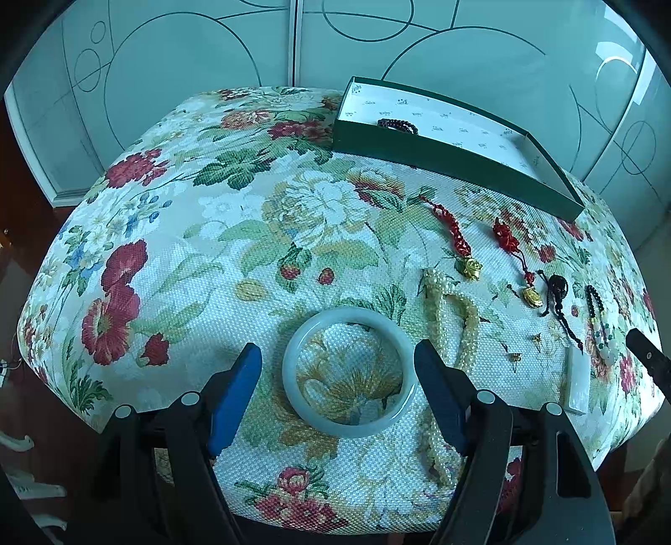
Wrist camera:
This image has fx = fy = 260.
* **depth diff pixel (x=532, y=208) - pixel (x=491, y=458) (centimeters):** 18.9
* **floral-cloth counter in frame:** Y
